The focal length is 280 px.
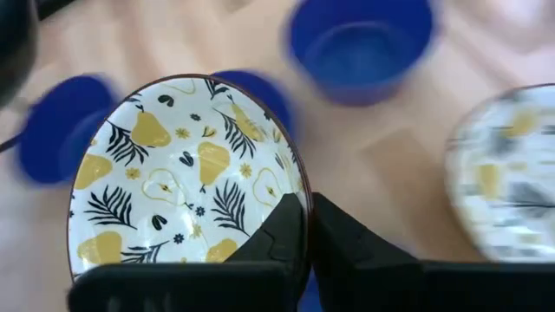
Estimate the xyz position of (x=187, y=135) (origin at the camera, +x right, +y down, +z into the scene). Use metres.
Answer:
(-0.046, -0.012, 0.142)

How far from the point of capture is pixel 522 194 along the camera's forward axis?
0.616ft

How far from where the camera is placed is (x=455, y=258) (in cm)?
19.4

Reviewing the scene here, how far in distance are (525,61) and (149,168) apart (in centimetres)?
29.8

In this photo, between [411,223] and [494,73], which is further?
[494,73]

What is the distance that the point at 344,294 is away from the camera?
0.211ft

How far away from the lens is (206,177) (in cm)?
14.5

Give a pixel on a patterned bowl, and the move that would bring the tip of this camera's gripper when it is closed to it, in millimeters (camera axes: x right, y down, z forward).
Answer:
(186, 178), offset (-59, -9, 38)

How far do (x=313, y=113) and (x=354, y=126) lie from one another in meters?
0.040

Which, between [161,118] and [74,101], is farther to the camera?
[74,101]

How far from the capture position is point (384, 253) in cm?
6.2

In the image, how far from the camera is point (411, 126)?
236mm

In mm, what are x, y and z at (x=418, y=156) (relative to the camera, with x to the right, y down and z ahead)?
(112, -2, 226)

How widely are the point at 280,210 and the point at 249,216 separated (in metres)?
0.049

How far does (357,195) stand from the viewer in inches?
8.92

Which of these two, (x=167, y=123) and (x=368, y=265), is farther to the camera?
(x=167, y=123)

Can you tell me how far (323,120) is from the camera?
25.9cm

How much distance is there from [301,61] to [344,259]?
0.214 m
